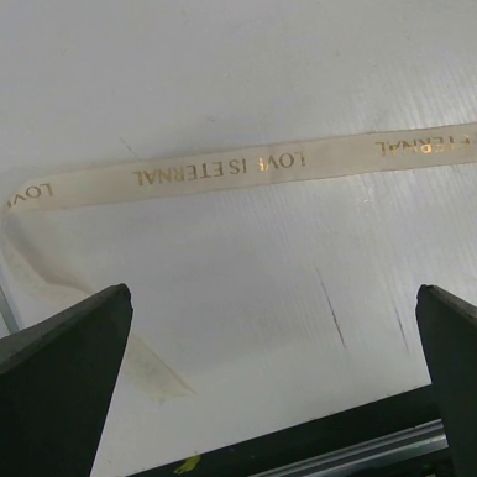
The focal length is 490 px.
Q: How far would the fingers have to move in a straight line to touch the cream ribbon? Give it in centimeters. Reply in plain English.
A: 23.8 cm, roughly.
